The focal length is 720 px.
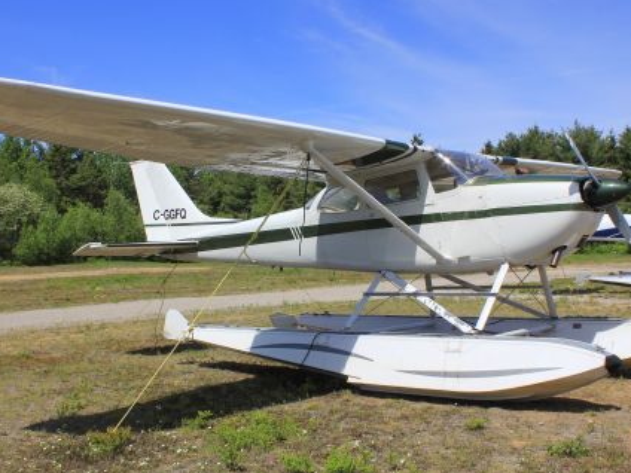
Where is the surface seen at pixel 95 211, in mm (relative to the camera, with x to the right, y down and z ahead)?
(-15126, -1683, 49600)

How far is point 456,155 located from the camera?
8.59m

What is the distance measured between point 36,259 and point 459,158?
40294 millimetres

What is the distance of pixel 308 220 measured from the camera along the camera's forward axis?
949 centimetres

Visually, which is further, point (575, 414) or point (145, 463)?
point (575, 414)

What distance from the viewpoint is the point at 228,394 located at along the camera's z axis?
26.0ft

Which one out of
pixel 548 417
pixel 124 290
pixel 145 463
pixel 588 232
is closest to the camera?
pixel 145 463

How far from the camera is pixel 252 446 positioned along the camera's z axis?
581cm

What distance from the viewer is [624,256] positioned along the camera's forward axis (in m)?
39.2

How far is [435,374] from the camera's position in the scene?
7.32 m

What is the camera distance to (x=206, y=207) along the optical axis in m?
67.7

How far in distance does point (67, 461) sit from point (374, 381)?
134 inches

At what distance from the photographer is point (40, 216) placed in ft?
159

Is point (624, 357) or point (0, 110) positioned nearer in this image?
point (0, 110)

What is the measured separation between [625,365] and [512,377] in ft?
6.21

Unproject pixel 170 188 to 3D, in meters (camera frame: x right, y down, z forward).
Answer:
(-2.31, -0.77, 11.48)

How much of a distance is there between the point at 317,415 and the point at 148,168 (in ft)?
21.2

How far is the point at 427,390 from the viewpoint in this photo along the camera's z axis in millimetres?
7299

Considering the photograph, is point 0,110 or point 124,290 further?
point 124,290

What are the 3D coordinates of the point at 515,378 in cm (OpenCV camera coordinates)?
(191, 136, 685)

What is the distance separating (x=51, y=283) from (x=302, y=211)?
21.0m

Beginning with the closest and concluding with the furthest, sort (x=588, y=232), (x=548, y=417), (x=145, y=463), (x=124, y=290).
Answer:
1. (x=145, y=463)
2. (x=548, y=417)
3. (x=588, y=232)
4. (x=124, y=290)

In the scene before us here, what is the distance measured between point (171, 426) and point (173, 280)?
73.4ft
